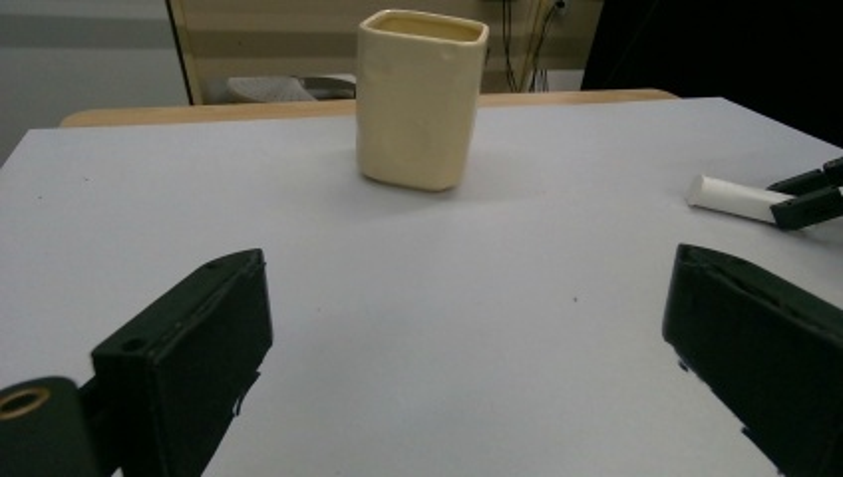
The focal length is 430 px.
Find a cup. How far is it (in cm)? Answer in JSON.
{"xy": [420, 48], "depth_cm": 26.0}
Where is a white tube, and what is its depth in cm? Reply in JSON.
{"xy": [736, 199], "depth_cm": 34.2}
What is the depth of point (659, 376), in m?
0.215
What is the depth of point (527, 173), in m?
0.371
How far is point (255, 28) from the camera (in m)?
1.247
